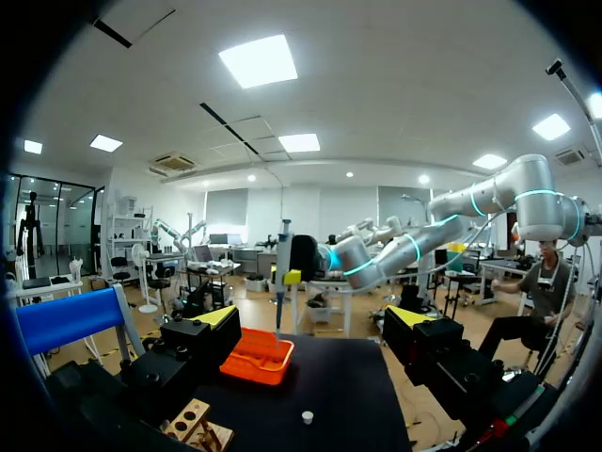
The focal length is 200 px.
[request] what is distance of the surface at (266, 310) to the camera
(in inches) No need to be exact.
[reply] 110 inches.
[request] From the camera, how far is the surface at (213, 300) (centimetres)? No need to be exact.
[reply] 245 centimetres.
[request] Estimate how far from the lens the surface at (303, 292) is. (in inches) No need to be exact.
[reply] 151 inches.
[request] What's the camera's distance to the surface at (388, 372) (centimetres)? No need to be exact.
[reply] 43 centimetres.
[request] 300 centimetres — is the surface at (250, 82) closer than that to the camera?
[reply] Yes.
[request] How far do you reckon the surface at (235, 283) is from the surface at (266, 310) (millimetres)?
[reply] 1722 millimetres.
